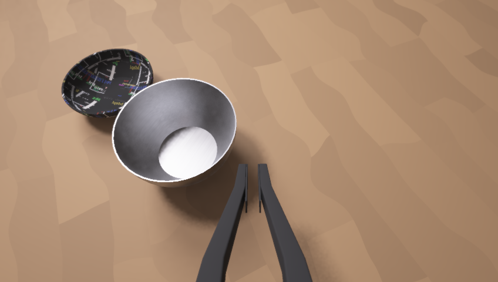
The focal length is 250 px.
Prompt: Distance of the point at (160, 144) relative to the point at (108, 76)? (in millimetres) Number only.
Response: 137

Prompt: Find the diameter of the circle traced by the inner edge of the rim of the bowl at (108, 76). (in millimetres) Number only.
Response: 103

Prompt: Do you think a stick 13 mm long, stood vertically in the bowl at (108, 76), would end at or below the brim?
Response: yes

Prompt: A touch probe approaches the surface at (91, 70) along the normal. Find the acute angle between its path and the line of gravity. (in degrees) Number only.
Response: 47

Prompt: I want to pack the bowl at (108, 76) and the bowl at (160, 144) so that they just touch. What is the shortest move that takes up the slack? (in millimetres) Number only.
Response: 27

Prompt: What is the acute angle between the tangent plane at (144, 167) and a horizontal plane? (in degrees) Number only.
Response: 60

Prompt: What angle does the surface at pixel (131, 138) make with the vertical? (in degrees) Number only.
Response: 20

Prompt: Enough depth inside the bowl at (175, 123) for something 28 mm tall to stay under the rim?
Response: yes

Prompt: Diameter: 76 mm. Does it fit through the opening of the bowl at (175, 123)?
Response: yes

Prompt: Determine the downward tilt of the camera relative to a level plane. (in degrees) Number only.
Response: 61

